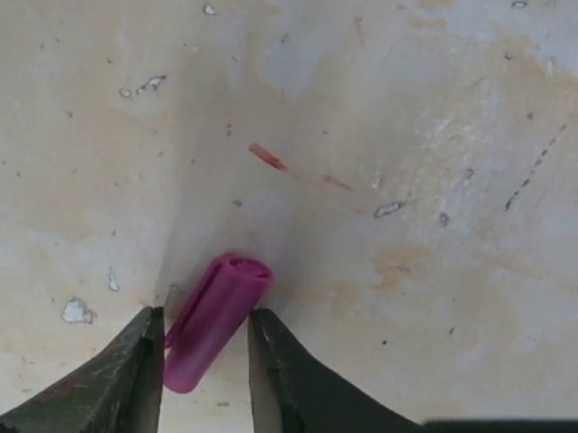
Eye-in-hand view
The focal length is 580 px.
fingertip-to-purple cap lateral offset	right by 0.2 cm
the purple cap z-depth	14.3 cm
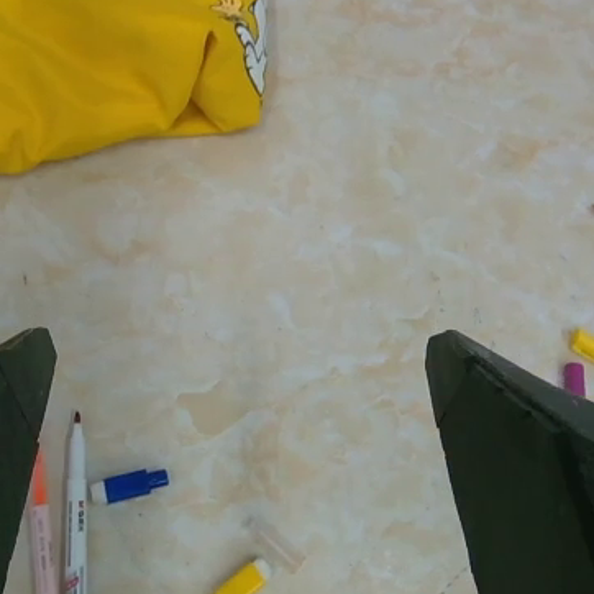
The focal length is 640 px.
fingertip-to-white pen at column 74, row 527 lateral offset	left by 8.5 cm
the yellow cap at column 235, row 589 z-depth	32.0 cm
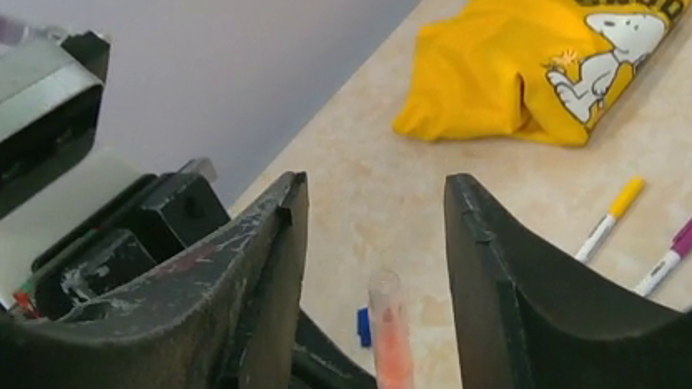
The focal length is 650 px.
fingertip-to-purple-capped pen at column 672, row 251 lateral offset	right by 21.3 cm
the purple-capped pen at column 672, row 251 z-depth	48.6 cm
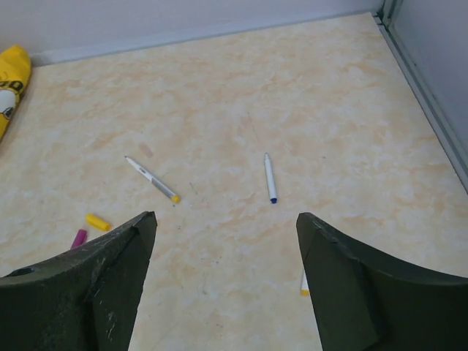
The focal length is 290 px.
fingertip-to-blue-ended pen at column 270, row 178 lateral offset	right by 5.7 cm
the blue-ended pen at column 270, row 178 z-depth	41.9 cm
